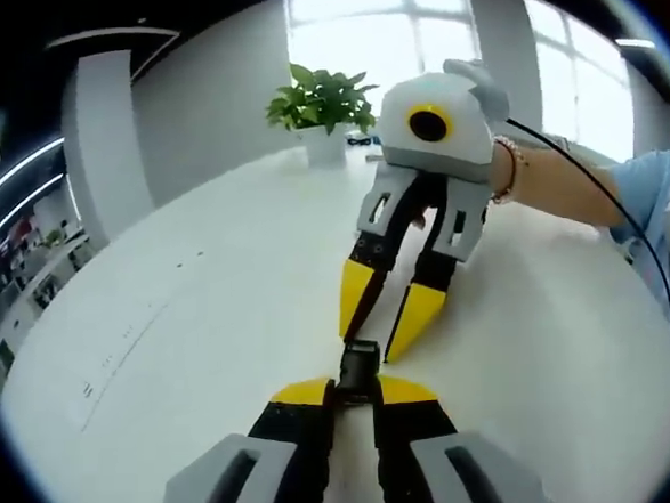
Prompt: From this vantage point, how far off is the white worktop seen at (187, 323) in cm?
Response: 17.8 centimeters

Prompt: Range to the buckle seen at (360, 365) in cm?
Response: 11.6 centimeters

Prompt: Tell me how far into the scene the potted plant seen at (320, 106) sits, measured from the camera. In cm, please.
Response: 62.8 centimeters

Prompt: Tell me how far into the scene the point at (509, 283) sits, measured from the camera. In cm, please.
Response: 16.3 centimeters

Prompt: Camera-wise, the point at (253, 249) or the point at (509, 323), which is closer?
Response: The point at (509, 323)

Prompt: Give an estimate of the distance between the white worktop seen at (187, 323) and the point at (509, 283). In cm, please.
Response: 27.9 centimeters

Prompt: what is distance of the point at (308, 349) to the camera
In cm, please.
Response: 14.4 centimeters

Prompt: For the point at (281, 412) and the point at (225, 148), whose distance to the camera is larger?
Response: The point at (225, 148)

